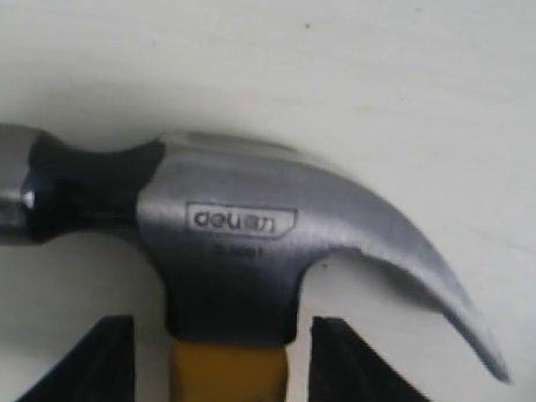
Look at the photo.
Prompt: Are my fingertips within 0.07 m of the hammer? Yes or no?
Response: yes

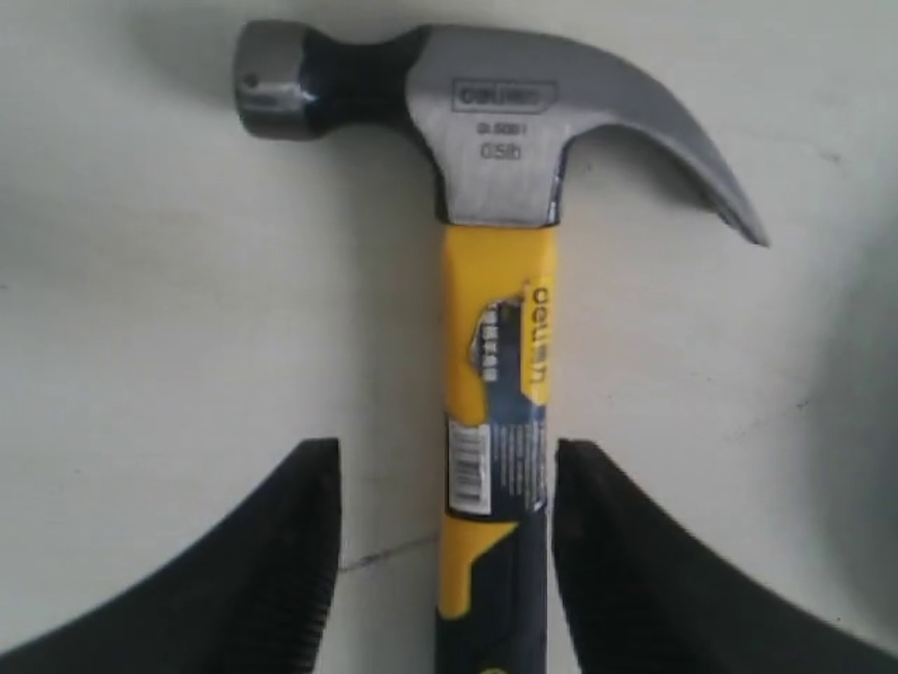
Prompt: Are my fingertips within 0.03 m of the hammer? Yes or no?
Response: no

